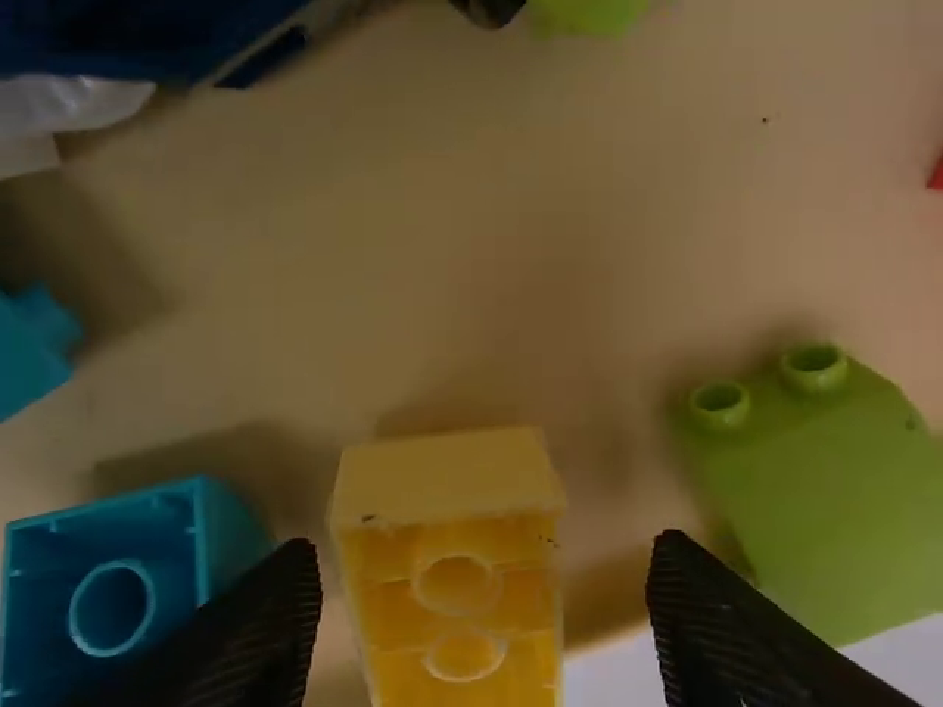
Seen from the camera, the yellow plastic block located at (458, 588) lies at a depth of 8.8 cm.
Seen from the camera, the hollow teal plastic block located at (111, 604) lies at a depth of 8.2 cm.
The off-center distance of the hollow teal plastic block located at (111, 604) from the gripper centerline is 5.4 cm to the left.
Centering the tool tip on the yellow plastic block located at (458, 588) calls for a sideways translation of 0.4 cm to the left.
